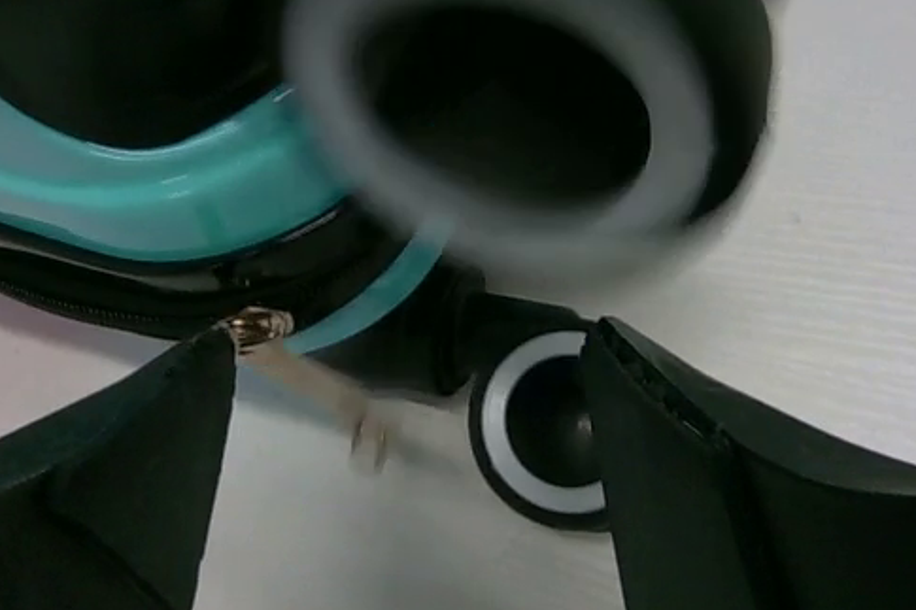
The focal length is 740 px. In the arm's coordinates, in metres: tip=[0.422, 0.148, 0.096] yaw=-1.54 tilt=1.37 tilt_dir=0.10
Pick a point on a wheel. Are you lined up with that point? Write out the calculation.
Wheel: pixel (527, 416)
Spot straight below the gripper: (480, 423)
Error right in the picture ≈ 0.012 m
Error up in the picture ≈ 0.003 m
Picture right, in the arm's axes = (cos(yaw), sin(yaw)) = (cos(-1.54), sin(-1.54)) = (0.031, -1.000)
Picture up, in the arm's axes = (-sin(yaw), cos(yaw)) = (1.000, 0.031)
Move = error right · picture right + error up · picture up = 0.012 · (0.031, -1.000) + 0.003 · (1.000, 0.031) = (0.003, -0.012) m
Goal = tip + move = (0.422, 0.148) + (0.003, -0.012) = (0.425, 0.136) m
Length of the move = √(0.003² + (-0.012)²) = 0.012 m
Lined up (within 0.02 m)? 0.012 < 0.02, so yes
